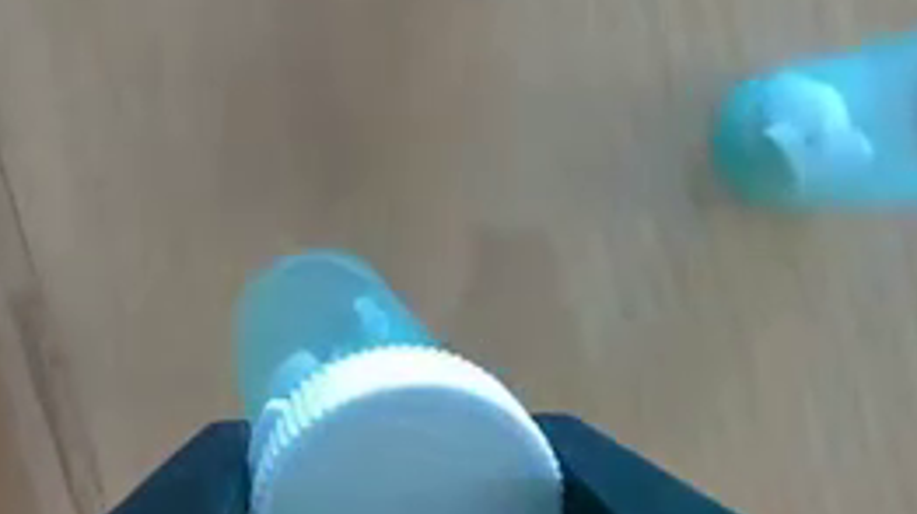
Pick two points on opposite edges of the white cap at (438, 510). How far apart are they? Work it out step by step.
Real size ≈ 2.5 cm
Edges: (253, 510), (558, 510)
Size in the image = 558 - 253 = 305 px
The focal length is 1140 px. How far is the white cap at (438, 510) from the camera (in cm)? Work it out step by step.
Distance = focal length * real size / size in the image = 1140 * 2.5 / 305 = 9.3 cm
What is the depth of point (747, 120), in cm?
17.9
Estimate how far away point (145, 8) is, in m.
0.176
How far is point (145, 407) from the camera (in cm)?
17.9
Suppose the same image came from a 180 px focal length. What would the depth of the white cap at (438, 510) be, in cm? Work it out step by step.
Distance = focal length * real size / size in the image = 180 * 2.5 / 305 = 1.5 cm
